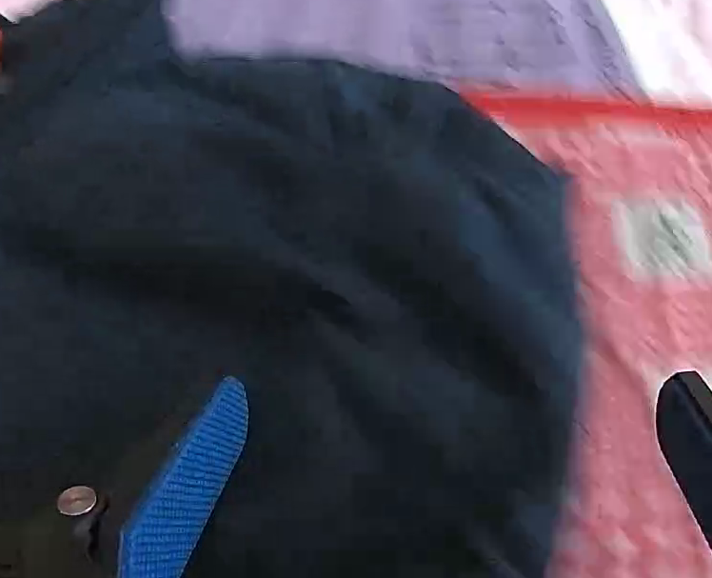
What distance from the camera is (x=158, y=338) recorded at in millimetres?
147

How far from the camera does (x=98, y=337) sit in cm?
15.0

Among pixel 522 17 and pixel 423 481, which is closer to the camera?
pixel 423 481

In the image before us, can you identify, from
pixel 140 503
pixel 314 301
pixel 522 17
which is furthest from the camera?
pixel 522 17

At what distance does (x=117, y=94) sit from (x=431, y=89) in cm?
14.5

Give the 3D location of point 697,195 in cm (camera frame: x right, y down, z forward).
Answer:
(15.2, -3.9, 23.0)

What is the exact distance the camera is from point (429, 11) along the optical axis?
1.074 feet

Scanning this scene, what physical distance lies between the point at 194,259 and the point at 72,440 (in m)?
0.057

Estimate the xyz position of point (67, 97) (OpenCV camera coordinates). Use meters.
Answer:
(-0.143, -0.085, 0.250)

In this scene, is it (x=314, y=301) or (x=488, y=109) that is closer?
(x=314, y=301)

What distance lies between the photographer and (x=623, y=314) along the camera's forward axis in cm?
20.4

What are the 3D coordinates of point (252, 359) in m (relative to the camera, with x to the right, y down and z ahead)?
(-0.024, 0.017, 0.137)

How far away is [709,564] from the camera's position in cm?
14.9

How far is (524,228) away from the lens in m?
0.156

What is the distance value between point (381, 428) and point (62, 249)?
112mm

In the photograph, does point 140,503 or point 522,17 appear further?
point 522,17

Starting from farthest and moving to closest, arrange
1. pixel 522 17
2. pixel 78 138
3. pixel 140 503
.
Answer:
pixel 522 17 → pixel 78 138 → pixel 140 503

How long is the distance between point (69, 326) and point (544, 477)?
0.129 meters

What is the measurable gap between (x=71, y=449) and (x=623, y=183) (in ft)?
0.765

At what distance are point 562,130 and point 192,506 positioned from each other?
0.235 meters

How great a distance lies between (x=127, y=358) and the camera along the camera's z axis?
0.477 feet

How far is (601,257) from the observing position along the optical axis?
0.219 metres

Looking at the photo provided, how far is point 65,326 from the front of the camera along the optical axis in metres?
0.153
